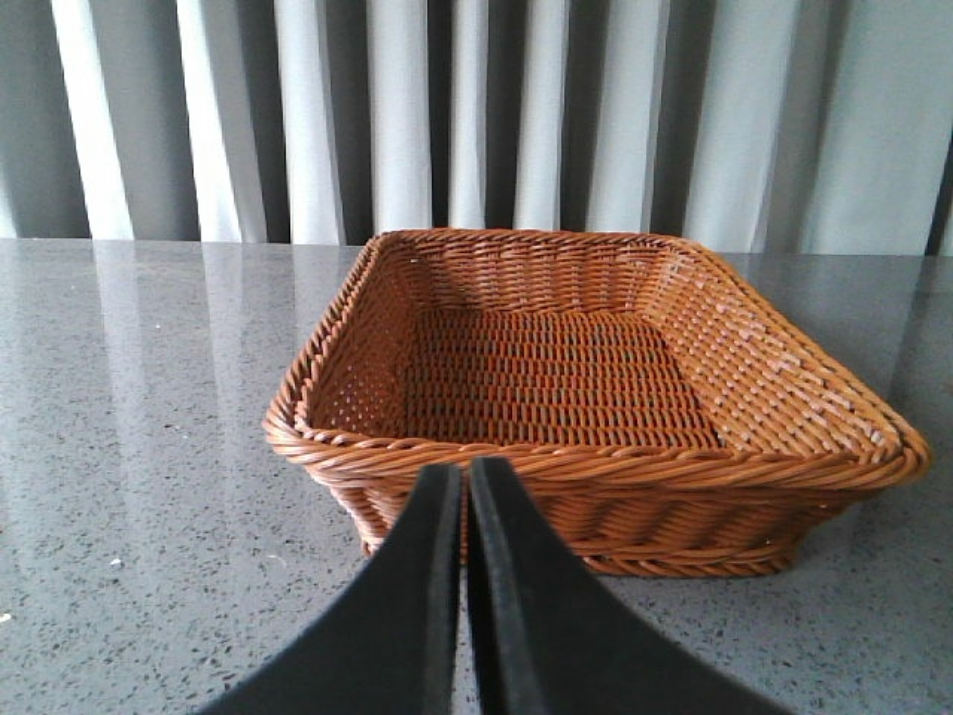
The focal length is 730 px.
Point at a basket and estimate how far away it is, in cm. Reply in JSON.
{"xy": [676, 428], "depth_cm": 38.9}
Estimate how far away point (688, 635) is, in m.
0.27
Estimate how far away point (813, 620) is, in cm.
27.4
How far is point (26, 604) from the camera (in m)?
0.27
